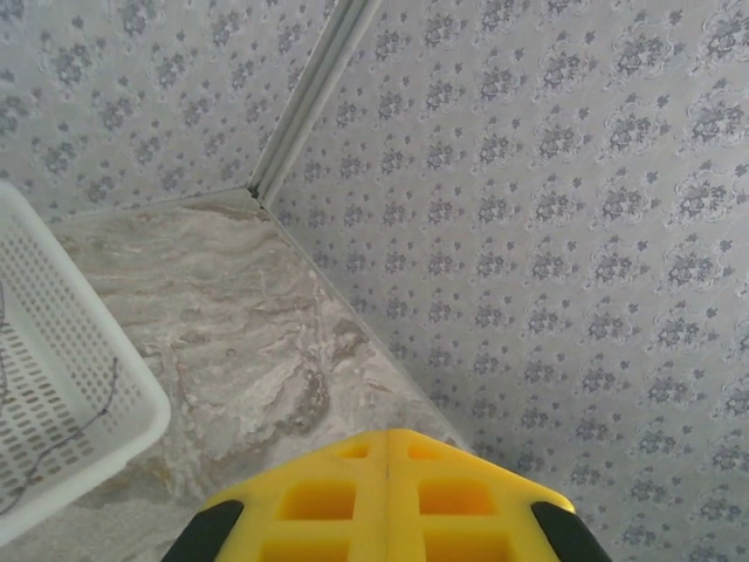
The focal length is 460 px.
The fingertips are 0.472 metres off the countertop.
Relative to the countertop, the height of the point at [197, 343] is 0.000 metres.
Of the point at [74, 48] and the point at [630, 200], the point at [630, 200] is higher.
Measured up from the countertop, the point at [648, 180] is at 0.460 metres.
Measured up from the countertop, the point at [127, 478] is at 0.000 metres.
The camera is 0.548 metres above the countertop.
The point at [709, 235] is 0.461 metres above the countertop.
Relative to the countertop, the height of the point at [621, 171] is 0.447 metres.
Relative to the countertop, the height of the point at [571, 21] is 0.530 metres.
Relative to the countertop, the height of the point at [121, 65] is 0.229 metres.
